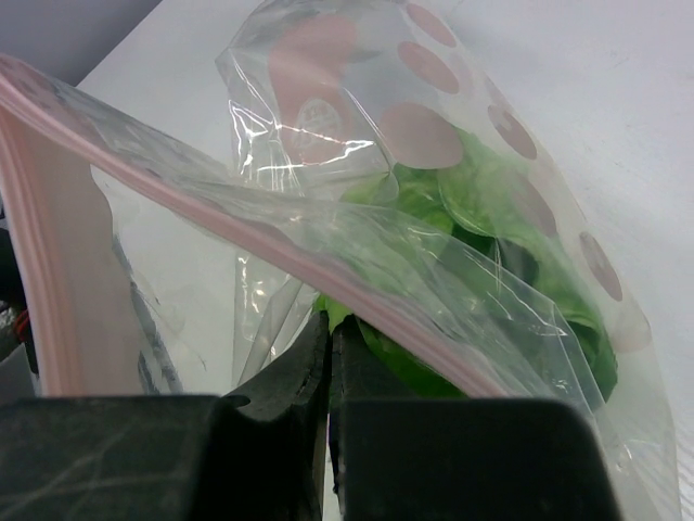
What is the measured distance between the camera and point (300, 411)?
0.218 ft

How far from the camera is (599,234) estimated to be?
0.790 ft

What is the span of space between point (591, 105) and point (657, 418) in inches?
7.38

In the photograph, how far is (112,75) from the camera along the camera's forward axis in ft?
1.730

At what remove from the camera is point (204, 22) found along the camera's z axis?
48.8 centimetres

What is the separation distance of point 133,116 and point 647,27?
1.559 feet

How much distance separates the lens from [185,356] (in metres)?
0.323

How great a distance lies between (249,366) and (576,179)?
0.802 feet

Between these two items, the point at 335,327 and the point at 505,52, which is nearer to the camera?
the point at 335,327

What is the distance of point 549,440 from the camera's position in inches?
1.26

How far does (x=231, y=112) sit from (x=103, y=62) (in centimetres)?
28.8

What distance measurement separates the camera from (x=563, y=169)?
10.33 inches

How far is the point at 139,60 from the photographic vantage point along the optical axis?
516 millimetres

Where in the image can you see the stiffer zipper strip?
[163, 187]

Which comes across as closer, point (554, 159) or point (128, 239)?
point (554, 159)

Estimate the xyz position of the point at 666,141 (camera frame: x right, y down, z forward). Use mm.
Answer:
(183, -70, 245)

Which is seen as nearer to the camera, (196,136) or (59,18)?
(196,136)

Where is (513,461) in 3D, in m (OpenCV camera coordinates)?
(0.012, 0.015, 0.031)
